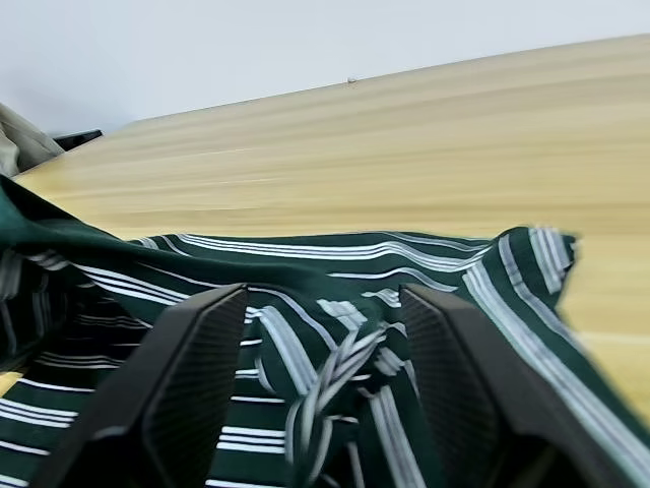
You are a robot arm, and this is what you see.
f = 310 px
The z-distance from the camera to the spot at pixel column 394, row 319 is 15cm.
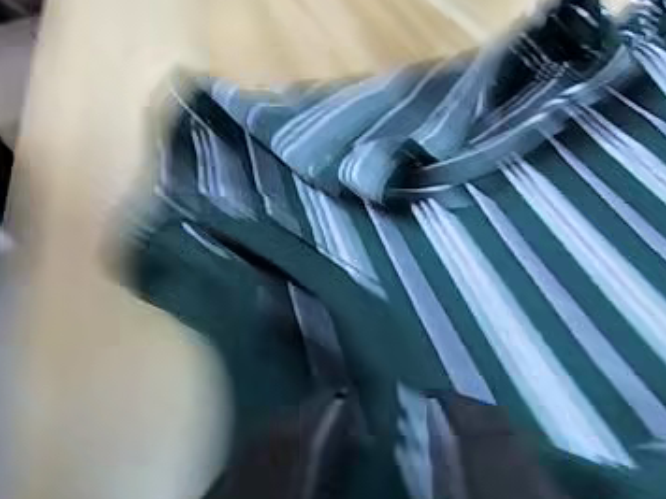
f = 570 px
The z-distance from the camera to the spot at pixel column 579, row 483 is 11cm.
